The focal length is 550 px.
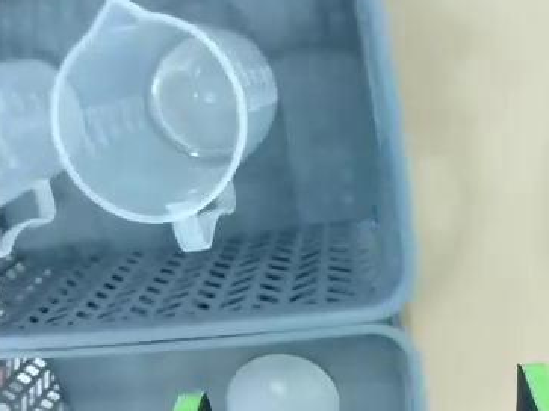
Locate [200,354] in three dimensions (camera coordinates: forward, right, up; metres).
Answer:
(0.403, -0.057, -0.112)

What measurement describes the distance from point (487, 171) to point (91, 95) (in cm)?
24.5

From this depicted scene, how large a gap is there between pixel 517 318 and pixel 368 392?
0.125 m

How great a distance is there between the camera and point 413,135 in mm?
341

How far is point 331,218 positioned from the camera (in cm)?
35.9

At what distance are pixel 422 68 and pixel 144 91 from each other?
0.177m

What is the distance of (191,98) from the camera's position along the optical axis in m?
0.348

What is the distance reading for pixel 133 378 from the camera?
0.419 m

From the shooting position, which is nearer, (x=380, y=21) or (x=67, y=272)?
(x=380, y=21)

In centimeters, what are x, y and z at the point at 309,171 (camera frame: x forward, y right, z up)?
(35.2, 2.2, 2.2)

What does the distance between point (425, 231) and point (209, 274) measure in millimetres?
147

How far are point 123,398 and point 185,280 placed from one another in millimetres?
178

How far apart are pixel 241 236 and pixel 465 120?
16.5 centimetres

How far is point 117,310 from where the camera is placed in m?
0.288

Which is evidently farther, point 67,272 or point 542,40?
point 67,272

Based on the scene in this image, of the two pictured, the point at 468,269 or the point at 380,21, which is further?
the point at 468,269

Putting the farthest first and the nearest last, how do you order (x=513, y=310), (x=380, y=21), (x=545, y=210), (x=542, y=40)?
(x=513, y=310) > (x=545, y=210) > (x=542, y=40) > (x=380, y=21)

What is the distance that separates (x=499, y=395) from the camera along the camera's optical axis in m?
0.383

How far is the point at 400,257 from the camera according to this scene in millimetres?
239

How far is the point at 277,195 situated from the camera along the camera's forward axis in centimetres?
35.9

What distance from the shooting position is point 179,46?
0.340m

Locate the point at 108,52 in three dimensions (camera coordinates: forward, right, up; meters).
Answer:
(0.258, -0.083, 0.076)

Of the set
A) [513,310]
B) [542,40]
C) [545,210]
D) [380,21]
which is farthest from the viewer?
[513,310]
